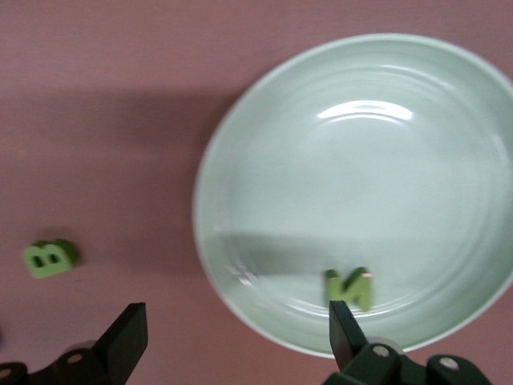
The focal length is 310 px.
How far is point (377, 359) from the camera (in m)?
0.099
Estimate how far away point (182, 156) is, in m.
0.194
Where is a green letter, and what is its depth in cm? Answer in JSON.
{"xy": [350, 287], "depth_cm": 20.8}
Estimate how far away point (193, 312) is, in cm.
22.8
